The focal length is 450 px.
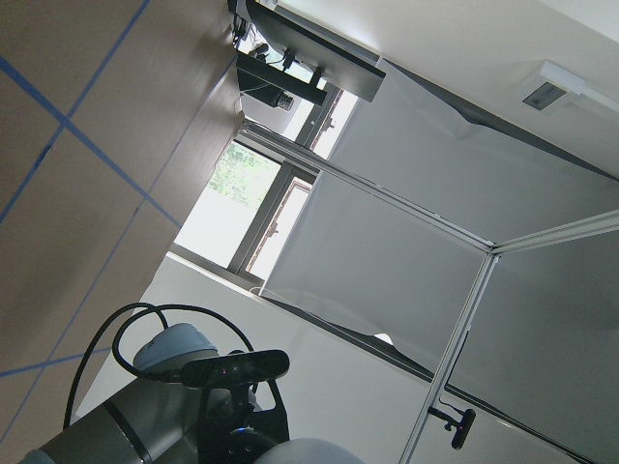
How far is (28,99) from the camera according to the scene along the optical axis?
1.675ft

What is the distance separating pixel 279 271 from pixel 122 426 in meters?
2.25

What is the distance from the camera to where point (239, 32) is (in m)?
1.19

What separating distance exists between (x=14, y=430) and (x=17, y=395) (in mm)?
128

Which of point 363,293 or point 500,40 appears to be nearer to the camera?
point 500,40

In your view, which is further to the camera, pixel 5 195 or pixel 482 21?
pixel 482 21

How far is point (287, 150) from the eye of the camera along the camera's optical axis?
141.5cm

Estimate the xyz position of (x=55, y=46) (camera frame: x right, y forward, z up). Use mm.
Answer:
(-290, 510, 214)

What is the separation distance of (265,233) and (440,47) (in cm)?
149.8

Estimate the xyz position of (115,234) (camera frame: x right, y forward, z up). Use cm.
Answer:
(-40.4, 93.6, -0.1)

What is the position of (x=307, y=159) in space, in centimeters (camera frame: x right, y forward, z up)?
(-0.8, 142.5, 23.5)

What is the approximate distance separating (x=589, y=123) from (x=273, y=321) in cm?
211.9

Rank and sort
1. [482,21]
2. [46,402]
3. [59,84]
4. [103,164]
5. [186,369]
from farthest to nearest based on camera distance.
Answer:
[482,21] > [46,402] > [103,164] > [59,84] > [186,369]

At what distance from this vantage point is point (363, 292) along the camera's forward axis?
105.26 inches

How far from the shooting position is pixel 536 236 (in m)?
1.19

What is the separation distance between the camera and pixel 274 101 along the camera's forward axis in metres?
1.34

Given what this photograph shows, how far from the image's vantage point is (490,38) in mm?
2277

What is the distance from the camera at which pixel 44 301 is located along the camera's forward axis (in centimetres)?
77.7

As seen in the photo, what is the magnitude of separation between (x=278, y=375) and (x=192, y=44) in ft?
2.27

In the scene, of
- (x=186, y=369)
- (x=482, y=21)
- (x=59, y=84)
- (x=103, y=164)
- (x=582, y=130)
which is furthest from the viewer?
(x=582, y=130)

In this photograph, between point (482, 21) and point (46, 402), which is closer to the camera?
point (46, 402)

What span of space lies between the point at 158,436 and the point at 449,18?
2413 millimetres

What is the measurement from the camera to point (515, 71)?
7.973 ft
